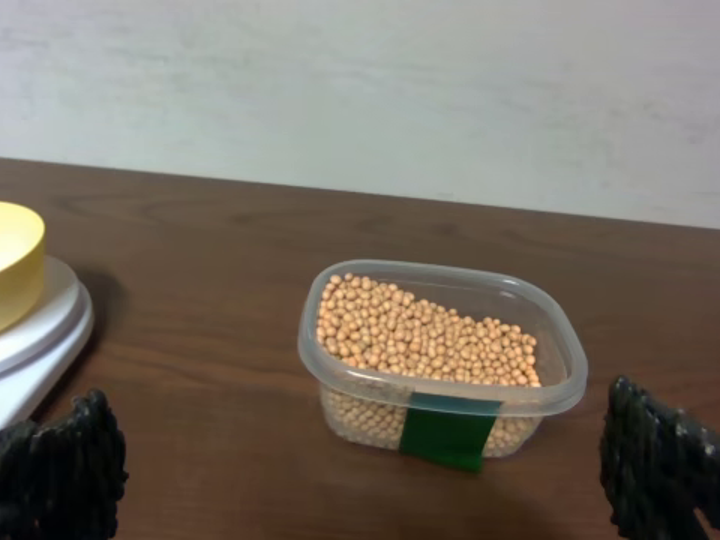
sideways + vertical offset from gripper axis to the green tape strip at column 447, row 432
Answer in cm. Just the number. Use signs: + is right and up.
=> 5.2, -12.2
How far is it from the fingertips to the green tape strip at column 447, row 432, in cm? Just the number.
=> 18.8
